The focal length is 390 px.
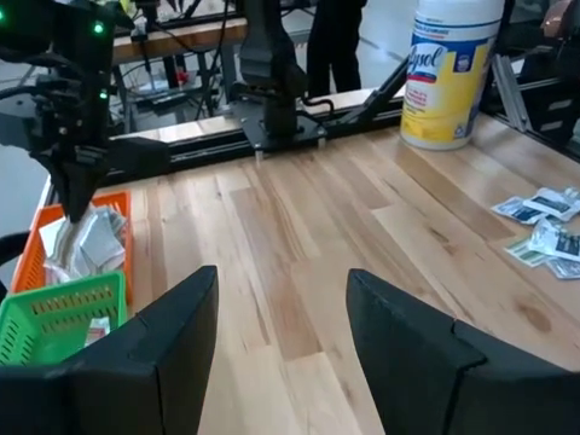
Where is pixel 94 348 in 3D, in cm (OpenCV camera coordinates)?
(-3.1, 2.1, 6.0)

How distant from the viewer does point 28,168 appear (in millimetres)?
2401

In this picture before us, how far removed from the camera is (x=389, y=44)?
3510 millimetres

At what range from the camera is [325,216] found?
1.669 feet

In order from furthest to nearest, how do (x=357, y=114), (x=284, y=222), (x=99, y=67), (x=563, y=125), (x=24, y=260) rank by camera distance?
(x=563, y=125)
(x=357, y=114)
(x=284, y=222)
(x=24, y=260)
(x=99, y=67)

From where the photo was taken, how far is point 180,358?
63 mm

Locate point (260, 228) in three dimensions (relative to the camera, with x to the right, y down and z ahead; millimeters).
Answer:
(-39, 15, 496)

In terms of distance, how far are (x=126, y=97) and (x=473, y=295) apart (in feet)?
8.628

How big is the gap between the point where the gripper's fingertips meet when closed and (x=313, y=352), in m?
0.265

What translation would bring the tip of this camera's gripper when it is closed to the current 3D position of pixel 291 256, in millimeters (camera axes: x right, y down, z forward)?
(1, 25, 344)

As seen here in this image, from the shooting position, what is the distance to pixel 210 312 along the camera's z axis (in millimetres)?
86

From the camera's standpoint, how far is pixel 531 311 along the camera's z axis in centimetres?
38.3

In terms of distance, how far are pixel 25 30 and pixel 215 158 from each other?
0.356m

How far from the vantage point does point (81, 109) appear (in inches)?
13.39

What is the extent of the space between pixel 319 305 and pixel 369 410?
0.112 m

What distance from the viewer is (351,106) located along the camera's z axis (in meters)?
0.714

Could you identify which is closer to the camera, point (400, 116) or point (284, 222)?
point (284, 222)

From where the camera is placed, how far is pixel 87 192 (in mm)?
388

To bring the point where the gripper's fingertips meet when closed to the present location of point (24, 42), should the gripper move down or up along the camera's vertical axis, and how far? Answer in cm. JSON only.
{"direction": "up", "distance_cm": 15.9}

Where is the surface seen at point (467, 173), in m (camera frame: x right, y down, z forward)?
(0.248, -0.062, 0.574)

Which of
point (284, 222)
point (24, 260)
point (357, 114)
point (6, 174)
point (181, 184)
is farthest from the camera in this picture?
point (6, 174)

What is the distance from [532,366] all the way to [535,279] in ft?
1.349

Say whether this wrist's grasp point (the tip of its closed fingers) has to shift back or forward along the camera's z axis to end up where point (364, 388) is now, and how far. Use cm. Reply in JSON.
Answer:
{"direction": "forward", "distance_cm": 21.6}

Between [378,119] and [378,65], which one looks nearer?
[378,119]

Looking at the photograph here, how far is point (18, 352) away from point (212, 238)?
0.234 meters

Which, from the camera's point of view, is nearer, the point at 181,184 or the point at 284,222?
the point at 284,222

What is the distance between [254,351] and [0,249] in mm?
321
